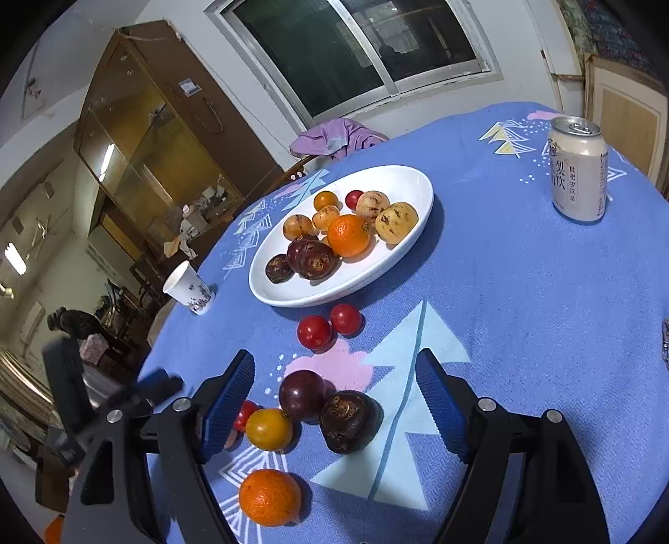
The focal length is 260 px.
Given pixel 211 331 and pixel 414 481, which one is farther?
pixel 211 331

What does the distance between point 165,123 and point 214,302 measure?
46.86 inches

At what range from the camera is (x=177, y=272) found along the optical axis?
1.366ft

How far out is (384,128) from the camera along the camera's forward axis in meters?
1.159

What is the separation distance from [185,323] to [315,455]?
1.298ft

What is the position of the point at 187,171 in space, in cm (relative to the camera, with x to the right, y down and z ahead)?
(-84.4, -64.3, 117.6)

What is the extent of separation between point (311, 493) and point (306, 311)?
0.186 m

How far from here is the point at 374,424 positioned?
0.153 m

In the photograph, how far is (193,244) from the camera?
1.342 meters

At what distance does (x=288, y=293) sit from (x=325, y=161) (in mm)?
1252

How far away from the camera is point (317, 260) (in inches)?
10.59

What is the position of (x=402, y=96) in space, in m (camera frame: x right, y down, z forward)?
(0.343, -0.976, 1.036)

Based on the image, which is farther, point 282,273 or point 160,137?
point 160,137

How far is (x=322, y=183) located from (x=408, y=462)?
50.6 centimetres

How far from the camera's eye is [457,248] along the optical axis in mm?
227

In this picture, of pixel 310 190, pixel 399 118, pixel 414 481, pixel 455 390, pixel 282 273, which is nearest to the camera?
pixel 455 390

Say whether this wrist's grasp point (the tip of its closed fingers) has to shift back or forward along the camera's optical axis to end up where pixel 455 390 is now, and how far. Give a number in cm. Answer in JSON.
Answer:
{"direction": "back", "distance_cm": 4.9}

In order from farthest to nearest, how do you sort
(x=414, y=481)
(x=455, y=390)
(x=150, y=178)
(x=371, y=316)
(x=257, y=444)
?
(x=150, y=178) > (x=371, y=316) > (x=257, y=444) > (x=414, y=481) > (x=455, y=390)

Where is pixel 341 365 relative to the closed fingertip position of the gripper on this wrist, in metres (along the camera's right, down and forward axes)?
(0.003, 0.031, 0.082)

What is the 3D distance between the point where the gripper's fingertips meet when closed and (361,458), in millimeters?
86

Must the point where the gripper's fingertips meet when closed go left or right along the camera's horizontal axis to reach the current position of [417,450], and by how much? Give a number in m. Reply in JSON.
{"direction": "right", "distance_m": 0.051}

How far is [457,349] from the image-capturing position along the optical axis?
0.547 ft

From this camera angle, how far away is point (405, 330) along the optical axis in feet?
0.662

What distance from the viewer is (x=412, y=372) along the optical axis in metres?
0.175

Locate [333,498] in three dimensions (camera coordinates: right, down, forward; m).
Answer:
(-0.002, 0.148, 0.134)

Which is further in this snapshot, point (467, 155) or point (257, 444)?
point (467, 155)

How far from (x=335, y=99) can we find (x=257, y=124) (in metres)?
0.478
